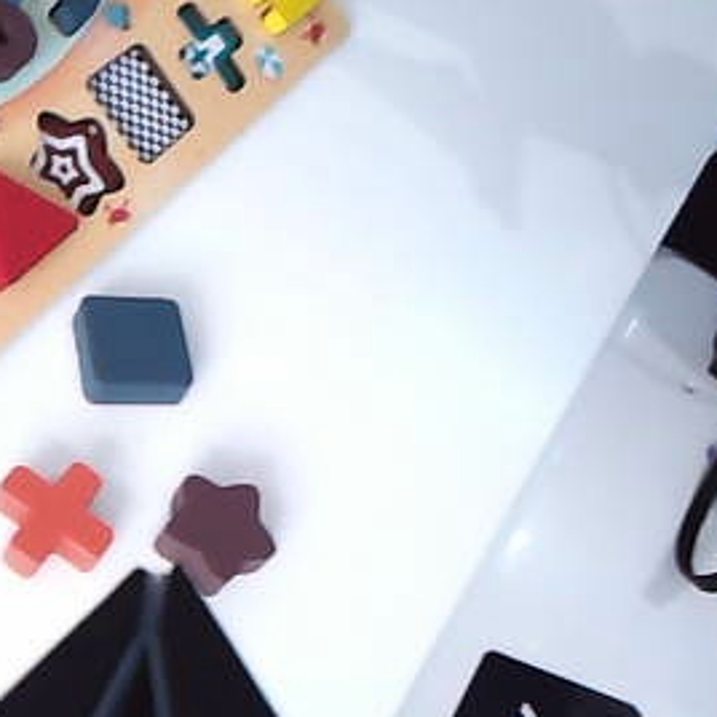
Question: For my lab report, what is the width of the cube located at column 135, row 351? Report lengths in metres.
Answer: 0.034 m

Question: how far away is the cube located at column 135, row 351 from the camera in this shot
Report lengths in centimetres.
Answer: 34.8 cm

